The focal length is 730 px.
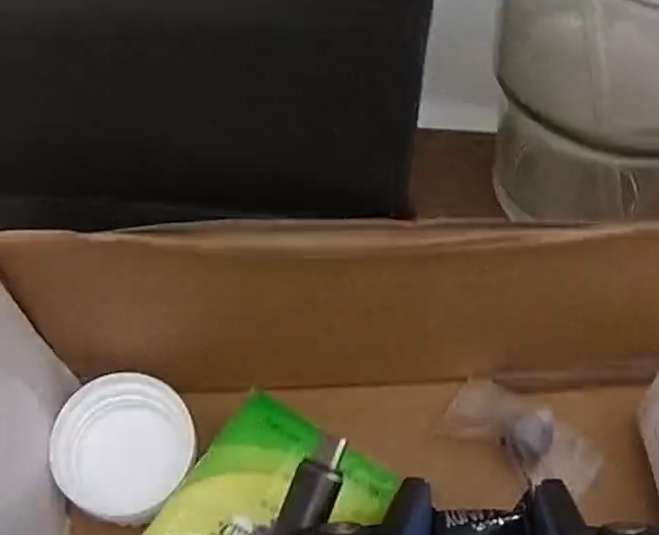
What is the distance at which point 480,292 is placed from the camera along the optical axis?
17.4 centimetres

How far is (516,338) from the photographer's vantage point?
189 mm

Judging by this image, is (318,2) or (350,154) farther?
(350,154)

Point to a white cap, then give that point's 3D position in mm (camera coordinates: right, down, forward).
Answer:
[121, 446], at (-57, 46, 186)

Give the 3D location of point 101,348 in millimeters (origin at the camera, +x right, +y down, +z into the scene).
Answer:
(-65, 22, 199)

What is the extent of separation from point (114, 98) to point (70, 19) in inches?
0.83

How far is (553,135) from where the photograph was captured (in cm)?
20.8

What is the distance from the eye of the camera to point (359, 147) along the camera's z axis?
0.507ft

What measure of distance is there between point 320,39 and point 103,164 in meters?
0.063

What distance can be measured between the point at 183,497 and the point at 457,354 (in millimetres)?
83

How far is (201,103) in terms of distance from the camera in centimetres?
14.9

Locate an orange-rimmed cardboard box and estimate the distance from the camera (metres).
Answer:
(335,291), 0.176 metres

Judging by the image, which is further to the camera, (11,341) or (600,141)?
(600,141)

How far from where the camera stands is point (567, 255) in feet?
0.535

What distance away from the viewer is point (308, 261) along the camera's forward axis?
0.550 ft

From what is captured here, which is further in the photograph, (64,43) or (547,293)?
(547,293)

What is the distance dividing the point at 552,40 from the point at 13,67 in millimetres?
138

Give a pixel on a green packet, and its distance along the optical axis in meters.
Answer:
(257, 476), 0.176 meters

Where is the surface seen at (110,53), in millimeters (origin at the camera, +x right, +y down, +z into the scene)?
(-46, -43, 140)

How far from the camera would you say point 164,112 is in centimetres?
15.1

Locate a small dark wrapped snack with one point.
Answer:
(481, 531)
